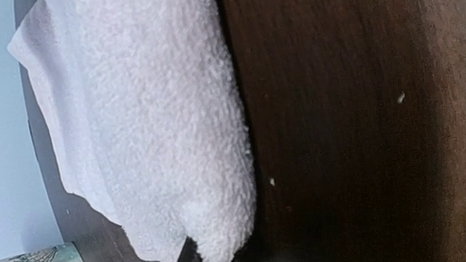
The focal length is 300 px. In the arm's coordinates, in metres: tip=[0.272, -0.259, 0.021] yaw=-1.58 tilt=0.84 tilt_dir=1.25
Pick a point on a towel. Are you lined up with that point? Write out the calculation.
Towel: pixel (120, 46)
Spot straight below the gripper: (240, 233)
Gap right in the image ≈ -0.015 m
Gap up in the image ≈ 0.068 m
Image right, in the arm's axes = (cos(yaw), sin(yaw)) = (cos(-1.58), sin(-1.58)) = (-0.009, -1.000)
Image up, in the arm's axes = (-sin(yaw), cos(yaw)) = (1.000, -0.009)
Move = gap right · image right + gap up · image up = -0.015 · (-0.009, -1.000) + 0.068 · (1.000, -0.009) = (0.068, 0.014) m
New position = tip + move = (0.272, -0.259) + (0.068, 0.014) = (0.340, -0.245) m
Distance to move = √(0.068² + 0.014²) = 0.069 m
Lined up (within 0.02 m)? 0.069 ≥ 0.02, so no
